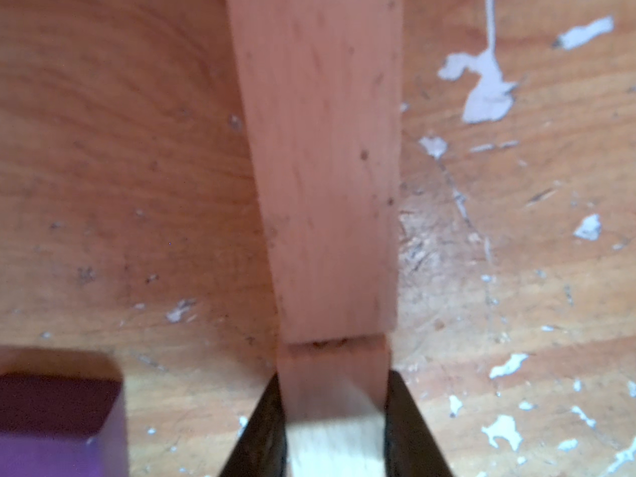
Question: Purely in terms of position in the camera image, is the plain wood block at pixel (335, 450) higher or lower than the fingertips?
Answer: In the camera image, the plain wood block at pixel (335, 450) appears lower than the fingertips.

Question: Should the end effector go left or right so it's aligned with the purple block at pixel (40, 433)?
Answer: For the purple block at pixel (40, 433), it's left.

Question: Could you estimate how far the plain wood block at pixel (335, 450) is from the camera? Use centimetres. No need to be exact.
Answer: That's 8cm.

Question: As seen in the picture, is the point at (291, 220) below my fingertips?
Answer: No.

